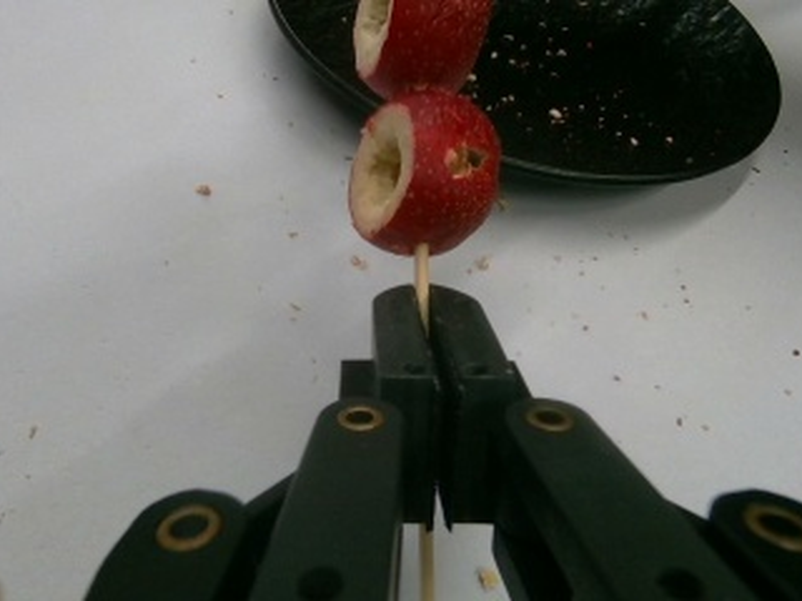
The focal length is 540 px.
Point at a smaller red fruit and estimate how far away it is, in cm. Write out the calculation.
Position in the image: (424, 181)
Endpoints: (424, 91), (424, 241)
Apparent size = 241 − 91 = 150 px
Real size ≈ 2.4 cm
Depth = focal length × real size ÷ apparent size = 540 × 2.4 ÷ 150 = 8.6 cm
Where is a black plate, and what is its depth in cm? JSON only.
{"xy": [622, 88], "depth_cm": 21.6}
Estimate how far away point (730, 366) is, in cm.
15.8
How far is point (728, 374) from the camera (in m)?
0.156
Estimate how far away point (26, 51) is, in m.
0.197
